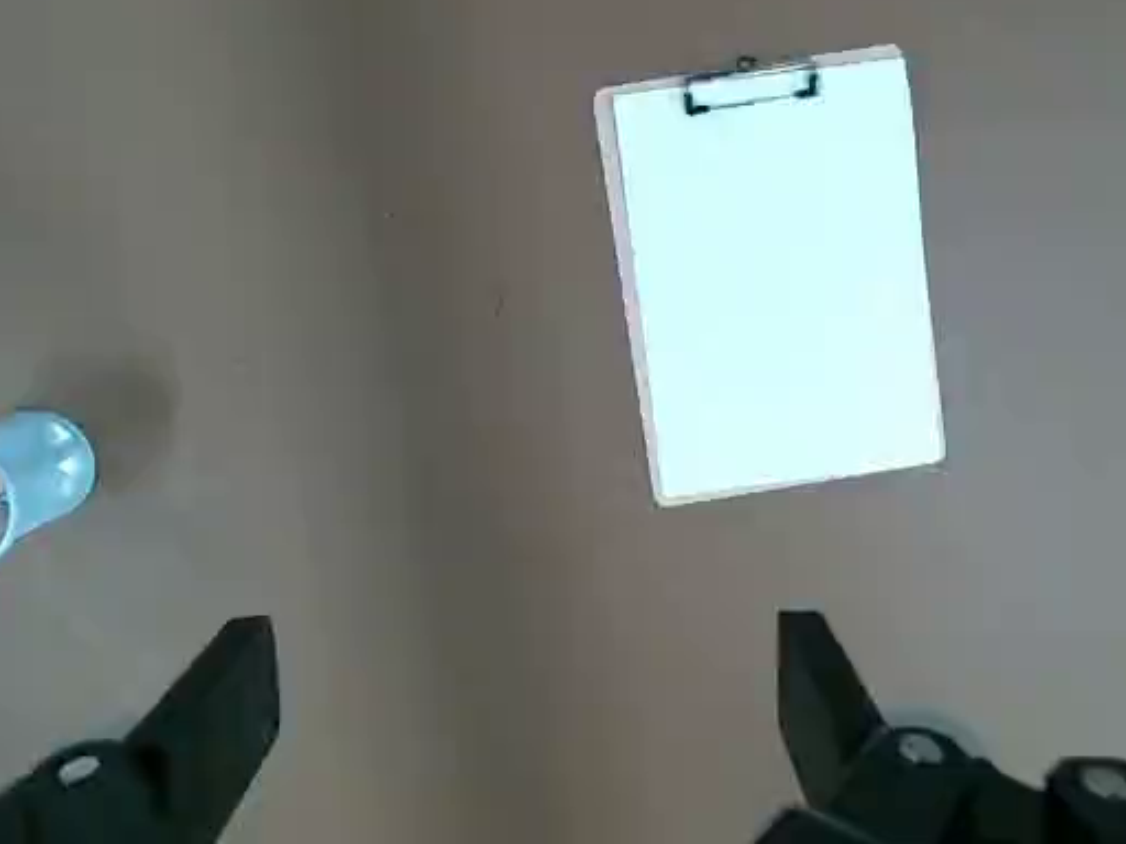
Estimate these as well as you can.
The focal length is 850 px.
the white clipboard measured width ... 22 cm
